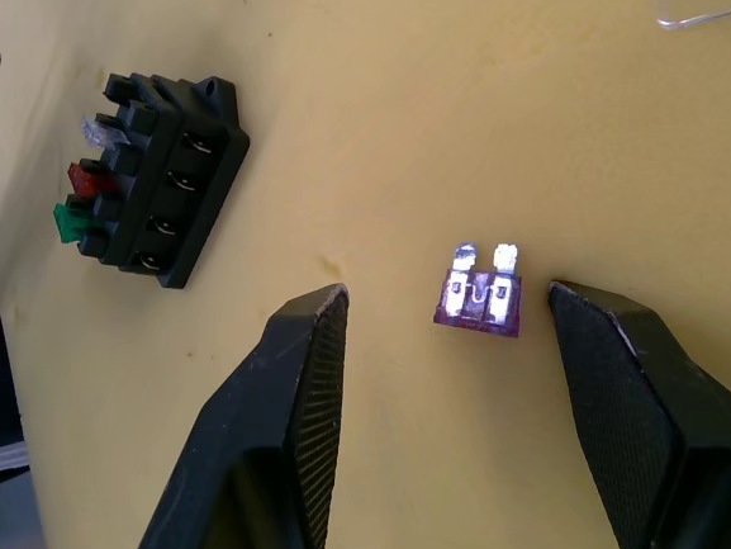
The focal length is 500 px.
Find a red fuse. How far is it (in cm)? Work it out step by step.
Pixel: (89, 184)
Opposite edges: (69, 177), (115, 192)
Apparent size = sqrt((115 - 69)^2 + (192 - 177)^2) = 48 px
Actual size: about 1.6 cm
Depth = focal length * actual size / apparent size = 500 * 1.6 / 48 = 16.7 cm
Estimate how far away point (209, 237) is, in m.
0.178
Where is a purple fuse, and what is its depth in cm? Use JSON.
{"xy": [479, 299], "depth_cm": 10.2}
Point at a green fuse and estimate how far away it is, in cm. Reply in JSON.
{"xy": [74, 222], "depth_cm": 17.0}
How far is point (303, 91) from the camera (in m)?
0.154
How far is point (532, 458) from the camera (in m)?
0.090
